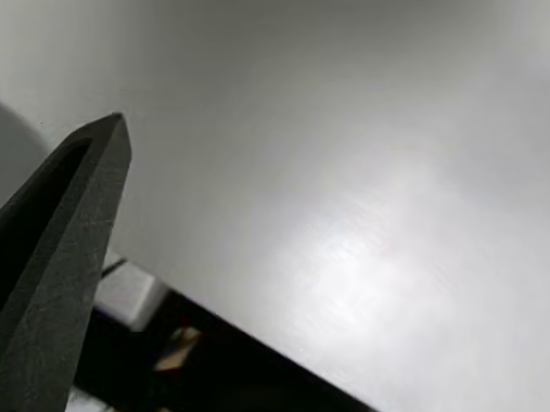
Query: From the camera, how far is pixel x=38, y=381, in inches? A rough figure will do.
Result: 3 in
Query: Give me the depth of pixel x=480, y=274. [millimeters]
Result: 257 mm
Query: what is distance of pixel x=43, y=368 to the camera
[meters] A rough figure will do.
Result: 0.09 m
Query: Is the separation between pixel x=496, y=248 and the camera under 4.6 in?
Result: no
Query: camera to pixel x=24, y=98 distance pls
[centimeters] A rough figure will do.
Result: 25 cm
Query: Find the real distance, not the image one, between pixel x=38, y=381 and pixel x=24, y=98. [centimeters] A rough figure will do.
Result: 18 cm
